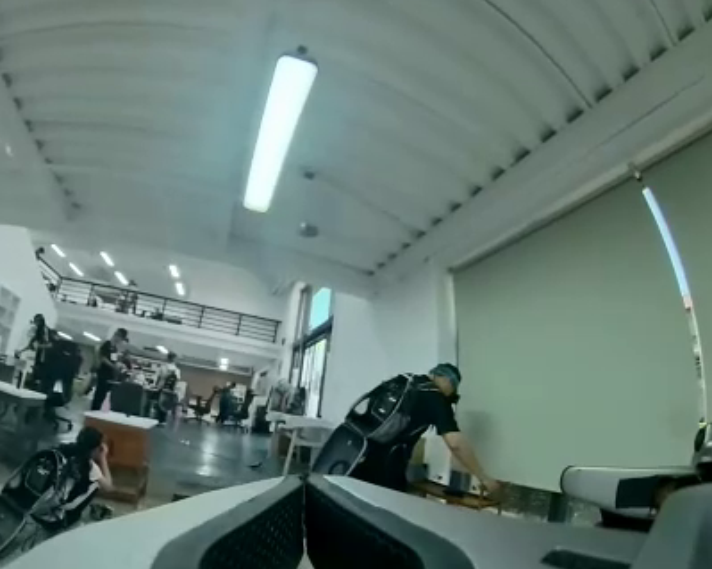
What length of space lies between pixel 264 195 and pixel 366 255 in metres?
1.59

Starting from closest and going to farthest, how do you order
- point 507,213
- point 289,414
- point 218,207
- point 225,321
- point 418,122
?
point 418,122 < point 507,213 < point 218,207 < point 289,414 < point 225,321

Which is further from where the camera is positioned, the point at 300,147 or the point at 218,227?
the point at 218,227

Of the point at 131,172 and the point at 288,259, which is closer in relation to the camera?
the point at 131,172

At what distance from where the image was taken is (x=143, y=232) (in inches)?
94.66

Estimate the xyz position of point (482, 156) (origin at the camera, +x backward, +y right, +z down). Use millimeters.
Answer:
(-1917, 922, -936)

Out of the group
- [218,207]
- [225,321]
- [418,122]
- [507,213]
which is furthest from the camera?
[225,321]

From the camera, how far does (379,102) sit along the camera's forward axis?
5.297 ft

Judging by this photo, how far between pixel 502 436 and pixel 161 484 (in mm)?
2981

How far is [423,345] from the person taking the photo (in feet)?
8.10

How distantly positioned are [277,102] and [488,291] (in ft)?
6.71

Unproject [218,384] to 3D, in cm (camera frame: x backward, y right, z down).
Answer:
(-460.5, -268.5, 193.2)

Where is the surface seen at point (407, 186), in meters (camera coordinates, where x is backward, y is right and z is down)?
(-2.242, 0.427, -0.795)

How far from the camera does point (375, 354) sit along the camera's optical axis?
3113 millimetres

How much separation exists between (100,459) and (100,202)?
255.1 cm

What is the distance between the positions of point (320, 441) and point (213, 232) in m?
2.75

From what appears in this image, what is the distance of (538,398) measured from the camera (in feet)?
5.31

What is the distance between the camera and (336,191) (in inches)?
91.02

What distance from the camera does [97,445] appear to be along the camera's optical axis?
1054 mm

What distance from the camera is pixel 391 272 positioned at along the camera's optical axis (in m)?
3.18

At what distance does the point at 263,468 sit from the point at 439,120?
3813mm

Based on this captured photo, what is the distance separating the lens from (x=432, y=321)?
2.46m
